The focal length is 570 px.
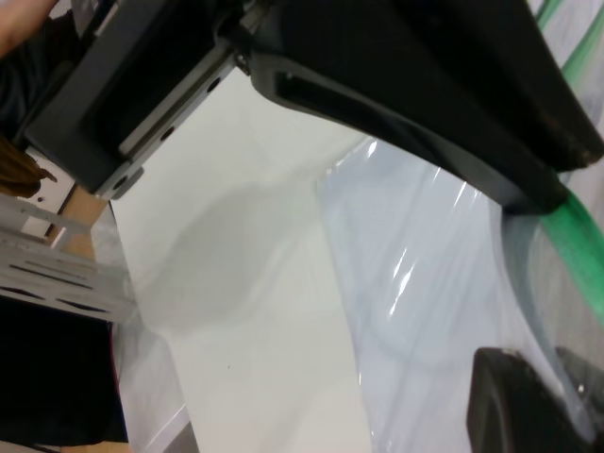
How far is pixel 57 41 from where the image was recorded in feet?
6.255

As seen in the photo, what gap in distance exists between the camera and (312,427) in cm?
35.9

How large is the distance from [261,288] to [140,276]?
209 millimetres

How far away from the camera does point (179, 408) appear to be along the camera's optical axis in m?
1.018

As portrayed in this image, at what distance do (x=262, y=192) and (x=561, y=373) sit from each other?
1.242 feet

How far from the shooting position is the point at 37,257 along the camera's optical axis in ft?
4.185

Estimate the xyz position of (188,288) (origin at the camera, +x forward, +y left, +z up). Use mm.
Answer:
(521, 99, -51)

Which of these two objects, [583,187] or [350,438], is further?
[350,438]

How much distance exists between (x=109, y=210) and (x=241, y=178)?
3.858 ft

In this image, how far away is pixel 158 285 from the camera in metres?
0.563

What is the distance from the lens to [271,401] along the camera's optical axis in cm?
39.4

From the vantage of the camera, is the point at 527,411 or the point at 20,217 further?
the point at 20,217

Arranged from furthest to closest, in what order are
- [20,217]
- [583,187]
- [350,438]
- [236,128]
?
[20,217], [236,128], [350,438], [583,187]

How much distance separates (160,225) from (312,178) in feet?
0.747

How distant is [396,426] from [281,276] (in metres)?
0.151

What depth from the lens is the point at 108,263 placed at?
148.7cm

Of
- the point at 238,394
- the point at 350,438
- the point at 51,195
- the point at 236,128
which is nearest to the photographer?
the point at 350,438

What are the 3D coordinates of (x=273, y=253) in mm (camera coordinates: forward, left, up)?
(444, 18, -17)

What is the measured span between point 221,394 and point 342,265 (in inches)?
5.82

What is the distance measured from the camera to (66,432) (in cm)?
110.2

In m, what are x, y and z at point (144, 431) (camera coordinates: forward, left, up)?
(1.079, 0.284, -0.373)

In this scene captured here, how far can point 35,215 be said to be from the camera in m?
1.559
